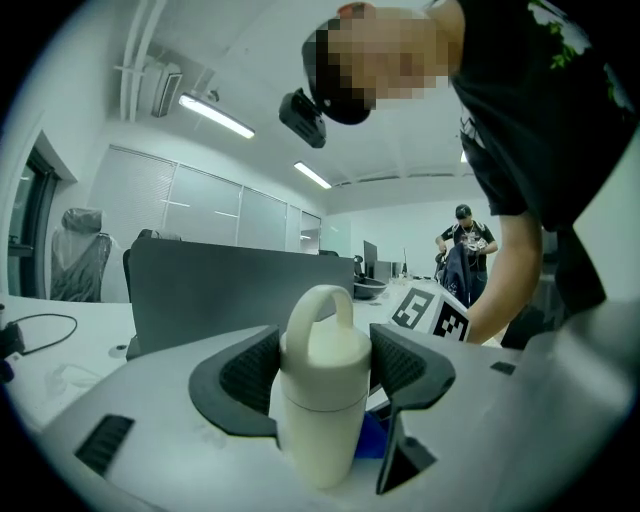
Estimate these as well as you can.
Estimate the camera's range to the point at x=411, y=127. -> The camera sees the point at x=411, y=127 at a depth of 200.1 cm.
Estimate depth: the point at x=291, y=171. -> The z-distance from the camera to the point at x=291, y=171 is 342.8 cm.
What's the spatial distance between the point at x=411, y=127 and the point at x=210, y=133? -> The direct distance between the point at x=411, y=127 and the point at x=210, y=133 works out to 351.6 cm.
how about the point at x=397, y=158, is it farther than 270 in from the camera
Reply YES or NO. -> NO.
